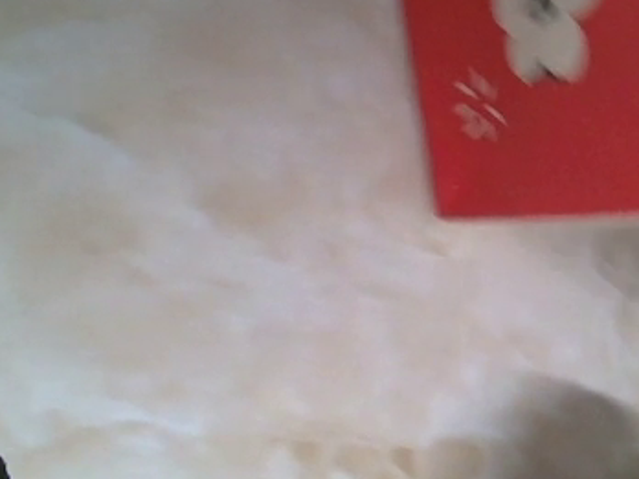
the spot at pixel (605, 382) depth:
279 millimetres
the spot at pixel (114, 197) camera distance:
187 millimetres
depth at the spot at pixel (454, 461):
244 millimetres
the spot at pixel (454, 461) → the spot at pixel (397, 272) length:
70 millimetres
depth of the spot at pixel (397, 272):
229 millimetres
